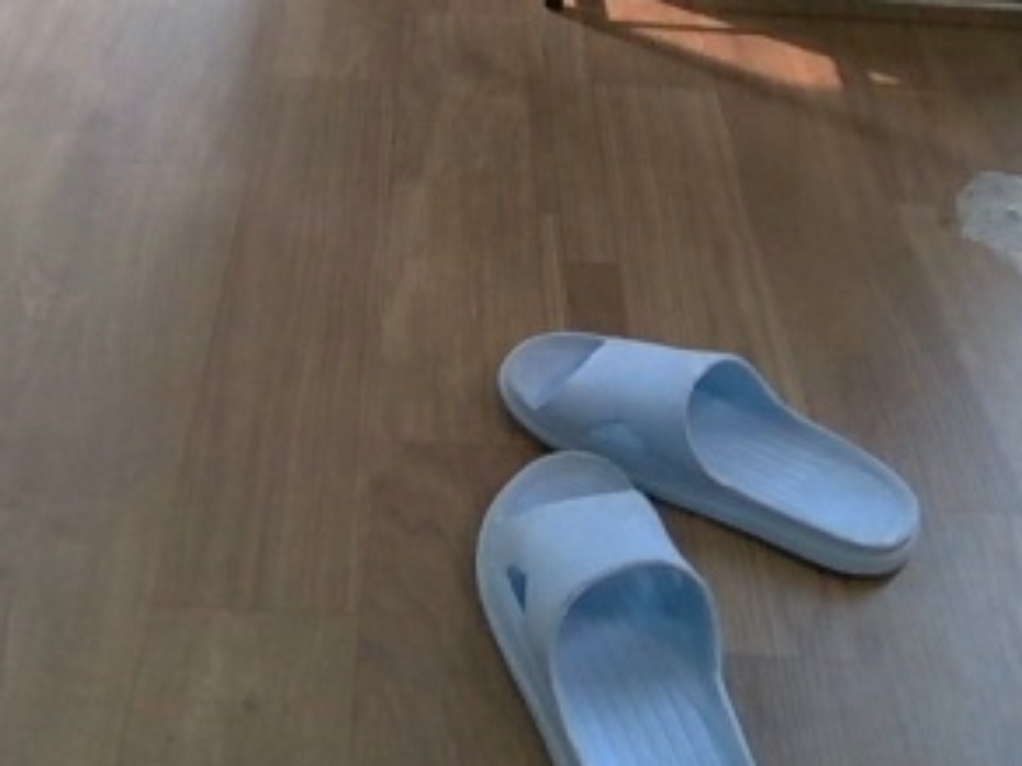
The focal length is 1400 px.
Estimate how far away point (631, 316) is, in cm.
90.5
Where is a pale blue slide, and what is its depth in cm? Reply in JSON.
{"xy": [603, 620], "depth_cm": 66.6}
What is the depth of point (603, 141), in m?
1.080
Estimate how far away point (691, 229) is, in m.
0.983
